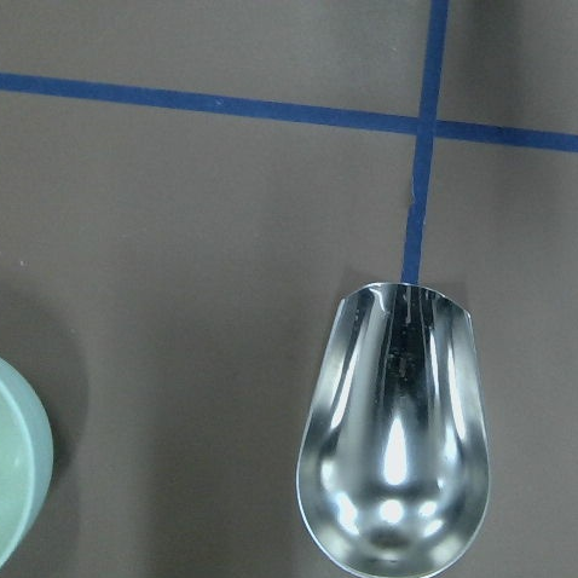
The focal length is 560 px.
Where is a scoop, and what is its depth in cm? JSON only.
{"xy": [393, 449], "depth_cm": 28.7}
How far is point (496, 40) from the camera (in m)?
0.315
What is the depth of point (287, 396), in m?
0.315
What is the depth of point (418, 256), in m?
0.315
